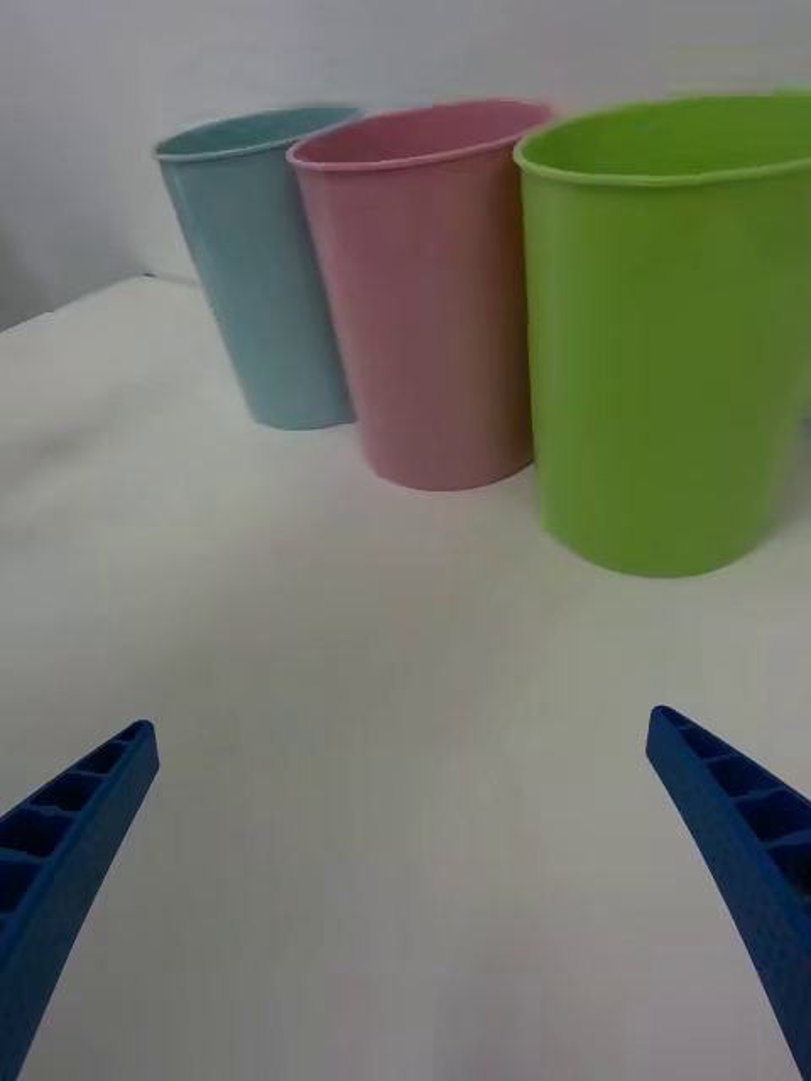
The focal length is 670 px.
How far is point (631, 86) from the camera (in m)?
0.458
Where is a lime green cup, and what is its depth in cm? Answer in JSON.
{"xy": [668, 357], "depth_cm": 30.4}
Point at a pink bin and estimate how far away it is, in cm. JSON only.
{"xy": [431, 323], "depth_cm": 39.5}
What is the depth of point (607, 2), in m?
0.440
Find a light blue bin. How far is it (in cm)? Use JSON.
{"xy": [261, 272], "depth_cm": 48.1}
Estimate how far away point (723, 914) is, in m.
0.258
